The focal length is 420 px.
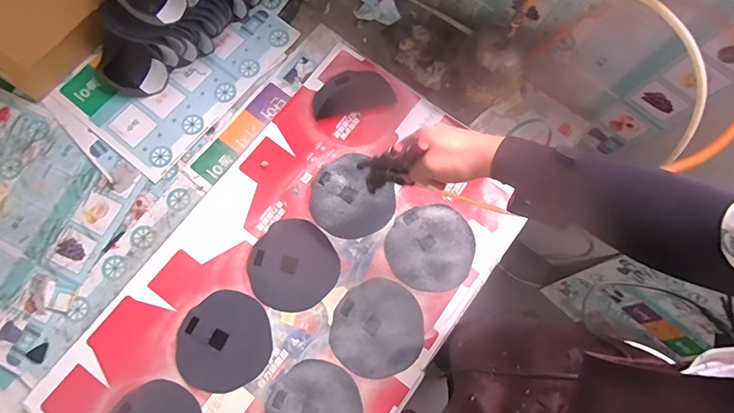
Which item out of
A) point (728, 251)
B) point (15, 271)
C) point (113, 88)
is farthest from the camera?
point (113, 88)

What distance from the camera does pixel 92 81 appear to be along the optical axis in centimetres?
80.1

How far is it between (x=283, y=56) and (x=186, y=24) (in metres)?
0.17

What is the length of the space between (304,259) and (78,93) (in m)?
0.54

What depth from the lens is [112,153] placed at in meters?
0.77

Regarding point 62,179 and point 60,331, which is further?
point 62,179

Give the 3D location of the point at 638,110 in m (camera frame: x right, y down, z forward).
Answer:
(0.464, -0.164, 0.725)

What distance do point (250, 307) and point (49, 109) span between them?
1.759 feet

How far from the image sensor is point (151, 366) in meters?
0.66

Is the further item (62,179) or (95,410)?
(62,179)

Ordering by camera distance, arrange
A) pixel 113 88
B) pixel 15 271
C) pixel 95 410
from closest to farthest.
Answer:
1. pixel 95 410
2. pixel 15 271
3. pixel 113 88

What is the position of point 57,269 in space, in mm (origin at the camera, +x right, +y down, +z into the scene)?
(-516, 104, 708)

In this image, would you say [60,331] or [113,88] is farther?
[113,88]

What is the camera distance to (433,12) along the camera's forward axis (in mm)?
808

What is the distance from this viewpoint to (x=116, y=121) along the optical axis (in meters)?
0.78

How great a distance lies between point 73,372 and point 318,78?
63.2cm

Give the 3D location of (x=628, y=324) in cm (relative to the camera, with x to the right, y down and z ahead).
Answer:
(80.2, 36.2, 130.1)

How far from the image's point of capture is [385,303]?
0.70m

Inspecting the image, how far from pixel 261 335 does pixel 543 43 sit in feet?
2.25

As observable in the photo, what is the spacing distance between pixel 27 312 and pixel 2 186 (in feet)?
0.78

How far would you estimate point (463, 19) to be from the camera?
81.7cm

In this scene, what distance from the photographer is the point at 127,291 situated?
69.3 cm

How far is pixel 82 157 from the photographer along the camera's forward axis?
765mm
